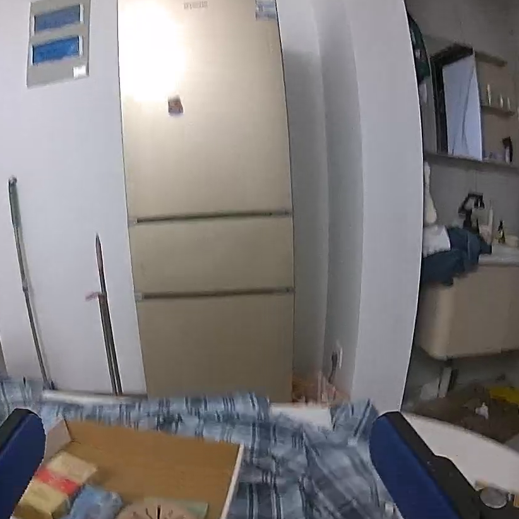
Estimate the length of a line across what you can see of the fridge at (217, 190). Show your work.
Real size ≈ 50.7 cm
Edges: (126, 196), (290, 187)
Apparent size = √((290 - 126)² + (196 - 187)²) = 164 px
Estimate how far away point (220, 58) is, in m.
1.027
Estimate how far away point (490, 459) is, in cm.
36.1
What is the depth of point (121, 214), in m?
1.683
